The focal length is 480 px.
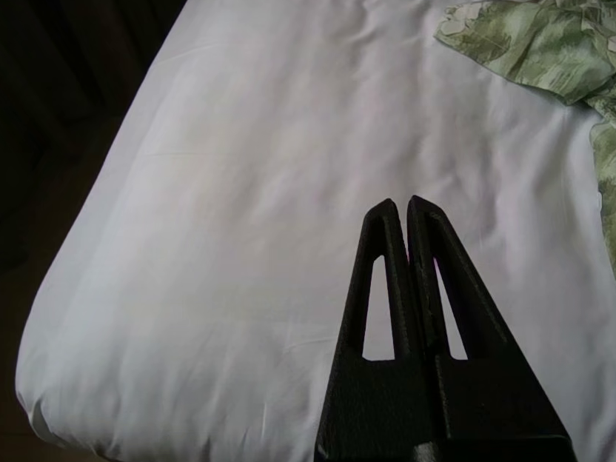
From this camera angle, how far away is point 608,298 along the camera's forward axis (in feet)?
1.036

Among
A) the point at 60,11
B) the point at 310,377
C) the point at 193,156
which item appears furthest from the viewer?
the point at 60,11

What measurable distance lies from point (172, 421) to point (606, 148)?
0.383 meters

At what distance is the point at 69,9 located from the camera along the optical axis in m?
1.431

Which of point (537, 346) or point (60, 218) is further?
point (60, 218)

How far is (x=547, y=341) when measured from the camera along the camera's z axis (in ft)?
1.023

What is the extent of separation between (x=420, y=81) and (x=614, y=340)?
11.97 inches

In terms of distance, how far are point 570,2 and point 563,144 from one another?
0.482ft

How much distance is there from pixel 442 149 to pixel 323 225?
0.442ft

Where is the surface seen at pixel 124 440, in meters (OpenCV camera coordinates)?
(-0.117, 0.135, 0.320)

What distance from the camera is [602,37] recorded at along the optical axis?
395 mm

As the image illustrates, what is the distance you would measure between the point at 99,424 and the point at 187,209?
0.162 meters

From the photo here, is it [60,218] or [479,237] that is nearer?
[479,237]

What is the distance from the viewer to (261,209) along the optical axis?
0.385 meters

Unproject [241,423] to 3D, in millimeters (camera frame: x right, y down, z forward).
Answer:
(-41, 119, 302)

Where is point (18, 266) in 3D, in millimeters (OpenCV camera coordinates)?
(-788, 99, 1402)

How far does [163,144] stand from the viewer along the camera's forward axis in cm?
43.7

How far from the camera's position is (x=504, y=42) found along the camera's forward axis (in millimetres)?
470

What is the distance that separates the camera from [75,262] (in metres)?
0.392

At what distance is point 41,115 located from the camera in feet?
4.490

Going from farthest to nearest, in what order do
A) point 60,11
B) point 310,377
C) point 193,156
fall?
point 60,11 → point 193,156 → point 310,377

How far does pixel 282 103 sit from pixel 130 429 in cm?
30.2
